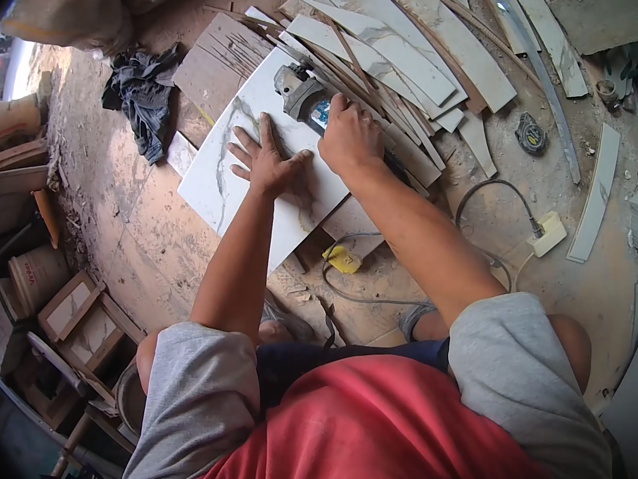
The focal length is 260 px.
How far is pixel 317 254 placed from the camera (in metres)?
0.634

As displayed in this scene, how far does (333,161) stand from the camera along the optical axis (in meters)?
0.360

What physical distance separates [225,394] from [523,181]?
2.223 ft

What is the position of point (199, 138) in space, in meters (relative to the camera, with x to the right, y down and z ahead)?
(-0.306, -0.248, 0.576)

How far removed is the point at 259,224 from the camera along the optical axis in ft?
1.217

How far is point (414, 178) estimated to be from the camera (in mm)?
455

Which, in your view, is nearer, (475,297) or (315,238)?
(475,297)

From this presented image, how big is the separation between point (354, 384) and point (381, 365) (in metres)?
0.044

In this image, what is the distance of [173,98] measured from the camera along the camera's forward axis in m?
0.526

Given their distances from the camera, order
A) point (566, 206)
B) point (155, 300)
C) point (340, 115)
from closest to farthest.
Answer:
point (340, 115) → point (566, 206) → point (155, 300)

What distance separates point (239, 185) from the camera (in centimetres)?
51.8

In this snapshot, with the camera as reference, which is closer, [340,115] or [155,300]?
[340,115]

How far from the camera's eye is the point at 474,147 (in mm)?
440

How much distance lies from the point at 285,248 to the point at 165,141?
17.46 inches

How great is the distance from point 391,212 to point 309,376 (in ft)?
0.790

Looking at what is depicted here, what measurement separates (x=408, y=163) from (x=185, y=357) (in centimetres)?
47.2

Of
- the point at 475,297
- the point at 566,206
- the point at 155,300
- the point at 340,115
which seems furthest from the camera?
the point at 155,300

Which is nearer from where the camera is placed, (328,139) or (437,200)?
(328,139)

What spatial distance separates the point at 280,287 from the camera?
0.694m

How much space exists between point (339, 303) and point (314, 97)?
0.504 meters

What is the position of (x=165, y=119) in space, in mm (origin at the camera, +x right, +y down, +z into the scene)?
(-404, -301, 543)

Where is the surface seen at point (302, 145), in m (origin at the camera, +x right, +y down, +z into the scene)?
(-0.033, -0.171, 0.460)

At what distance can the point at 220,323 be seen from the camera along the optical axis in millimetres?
277
